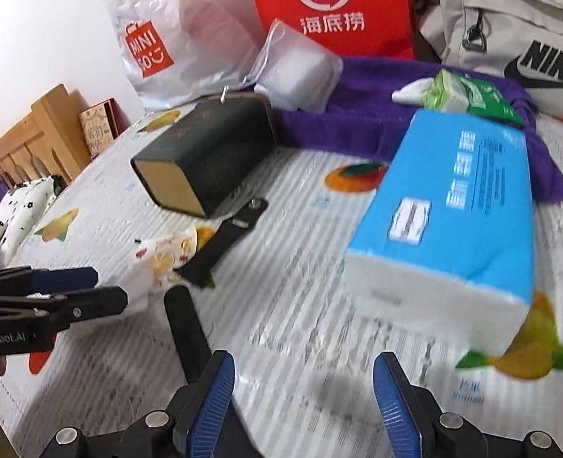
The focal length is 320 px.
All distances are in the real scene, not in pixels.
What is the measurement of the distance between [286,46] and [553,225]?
300 millimetres

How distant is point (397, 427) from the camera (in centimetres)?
7.5

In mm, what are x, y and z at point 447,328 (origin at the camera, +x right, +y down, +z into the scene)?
(82, 47, 135)

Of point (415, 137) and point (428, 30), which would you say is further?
point (428, 30)

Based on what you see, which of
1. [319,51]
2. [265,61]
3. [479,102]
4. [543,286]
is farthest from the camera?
[319,51]

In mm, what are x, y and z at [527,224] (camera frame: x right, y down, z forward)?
(117, -7, 119)

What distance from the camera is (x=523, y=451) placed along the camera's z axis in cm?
4.8

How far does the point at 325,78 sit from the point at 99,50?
2.389 feet

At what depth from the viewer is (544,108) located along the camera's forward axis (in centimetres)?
29.3

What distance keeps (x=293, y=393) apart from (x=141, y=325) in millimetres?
121

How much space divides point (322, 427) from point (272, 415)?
2.7cm

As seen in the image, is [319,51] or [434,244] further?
[319,51]

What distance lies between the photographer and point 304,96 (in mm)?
332

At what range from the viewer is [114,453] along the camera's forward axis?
2.34 inches

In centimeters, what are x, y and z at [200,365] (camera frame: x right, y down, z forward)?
(-4.8, 7.8, 16.9)

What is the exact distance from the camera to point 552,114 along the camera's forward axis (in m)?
0.291

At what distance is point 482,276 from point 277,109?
0.827ft

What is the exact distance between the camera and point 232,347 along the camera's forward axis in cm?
17.5

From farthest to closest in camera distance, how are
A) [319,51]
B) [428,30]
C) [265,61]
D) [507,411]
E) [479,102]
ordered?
[428,30] → [319,51] → [265,61] → [479,102] → [507,411]

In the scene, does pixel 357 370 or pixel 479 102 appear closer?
pixel 357 370

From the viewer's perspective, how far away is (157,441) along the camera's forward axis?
0.061 meters

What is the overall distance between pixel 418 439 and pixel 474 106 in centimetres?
27.3

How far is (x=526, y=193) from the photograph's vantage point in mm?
133
